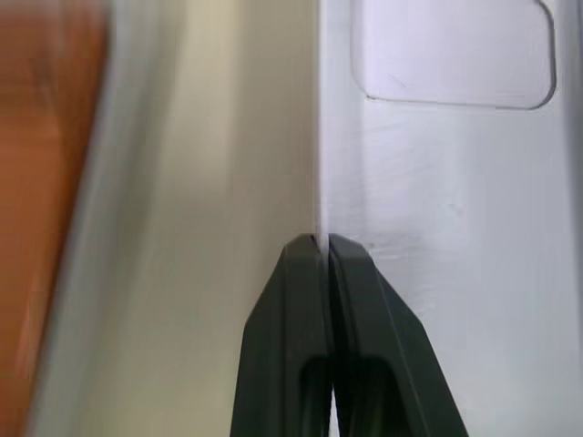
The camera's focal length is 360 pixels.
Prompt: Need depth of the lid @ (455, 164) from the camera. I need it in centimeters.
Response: 11.2 centimeters

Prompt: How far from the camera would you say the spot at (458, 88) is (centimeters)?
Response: 11.6 centimeters

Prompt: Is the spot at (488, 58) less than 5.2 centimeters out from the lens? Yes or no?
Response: no

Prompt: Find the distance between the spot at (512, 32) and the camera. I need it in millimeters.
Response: 123 millimeters

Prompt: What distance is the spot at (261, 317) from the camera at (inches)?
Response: 2.6 inches

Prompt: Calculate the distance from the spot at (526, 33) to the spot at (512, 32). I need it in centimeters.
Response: 0.5 centimeters

